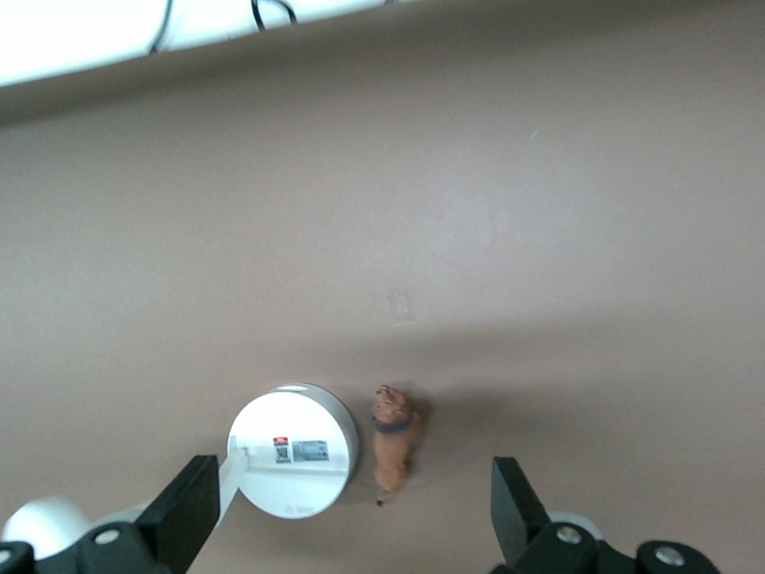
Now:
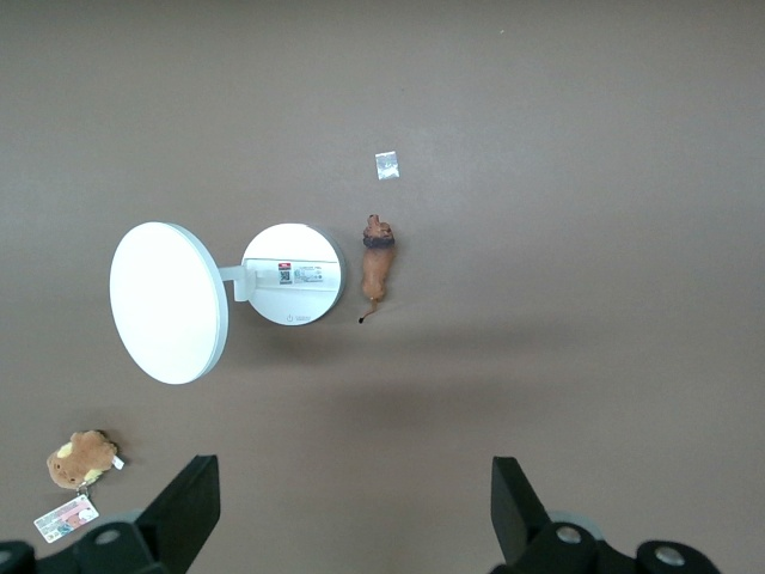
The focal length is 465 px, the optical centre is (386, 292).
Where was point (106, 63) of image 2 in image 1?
[78, 209]
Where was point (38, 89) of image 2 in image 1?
[10, 242]
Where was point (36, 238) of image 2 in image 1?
[9, 406]
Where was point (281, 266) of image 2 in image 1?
[277, 440]
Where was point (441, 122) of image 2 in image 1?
[465, 251]
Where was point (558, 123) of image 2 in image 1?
[619, 243]
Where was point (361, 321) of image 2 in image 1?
[380, 503]
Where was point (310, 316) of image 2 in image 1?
[313, 507]
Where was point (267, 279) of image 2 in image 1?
[260, 457]
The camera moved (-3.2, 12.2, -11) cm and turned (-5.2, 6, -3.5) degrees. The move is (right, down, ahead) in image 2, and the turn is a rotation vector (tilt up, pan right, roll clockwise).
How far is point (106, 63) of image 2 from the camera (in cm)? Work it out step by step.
Same point in image 1: (78, 209)
Lens distortion: small
Corrected for the turn = (78, 209) rotated by (5.2, -6, 3.5) degrees = (2, 133)
Disparity in x = 2 − 106 = -104 px
Pixels from centre = 2 − 386 = -384 px
Depth = (focal length × move right − pixels from centre × move ahead) ÷ disparity = (465 × (-3.2) − (-384) × (-11)) ÷ (-104) = (-1488 − 4224) ÷ (-104) = -5712 ÷ (-104) = 54.9 cm
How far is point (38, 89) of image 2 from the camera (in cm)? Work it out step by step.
Same point in image 1: (10, 242)
Lens distortion: small
Corrected for the turn = (10, 242) rotated by (5.2, -6, 3.5) degrees = (-80, 164)
Disparity in x = -80 − 38 = -118 px
Pixels from centre = -80 − 386 = -466 px
Depth = (focal length × move right − pixels from centre × move ahead) ÷ disparity = (465 × (-3.2) − (-466) × (-11)) ÷ (-118) = (-1488 − 5126) ÷ (-118) = -6614 ÷ (-118) = 56.1 cm
